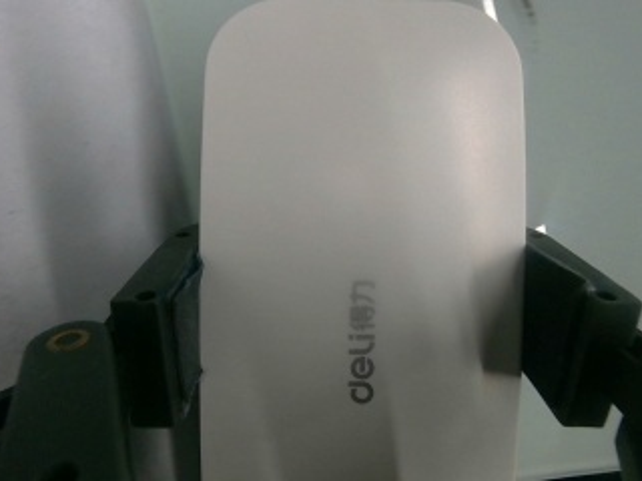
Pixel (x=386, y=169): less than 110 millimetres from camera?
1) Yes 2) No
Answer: 1) Yes
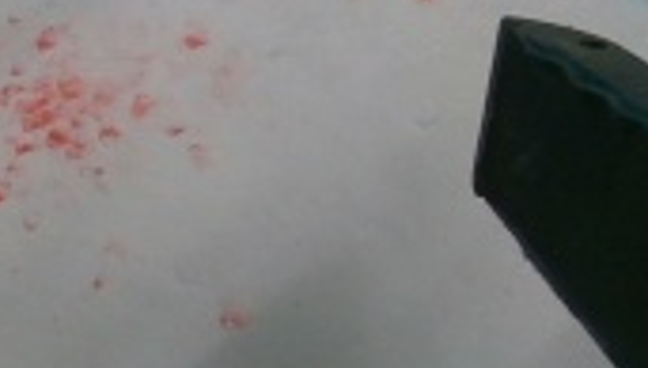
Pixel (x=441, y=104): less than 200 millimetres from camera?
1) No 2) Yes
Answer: 2) Yes
